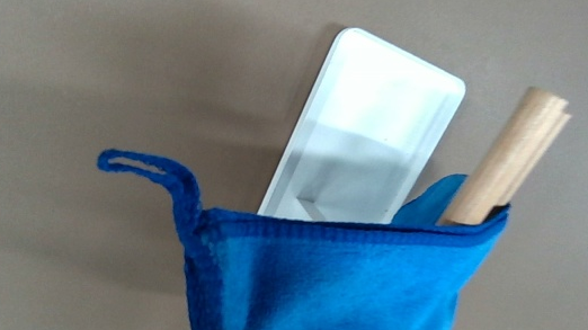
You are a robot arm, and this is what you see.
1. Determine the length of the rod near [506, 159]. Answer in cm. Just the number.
6.2
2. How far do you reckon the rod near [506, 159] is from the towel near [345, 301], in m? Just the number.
0.092
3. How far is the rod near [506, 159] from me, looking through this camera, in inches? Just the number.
7.2
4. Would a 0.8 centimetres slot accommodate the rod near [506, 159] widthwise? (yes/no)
no
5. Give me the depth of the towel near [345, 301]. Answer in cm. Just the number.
16.8
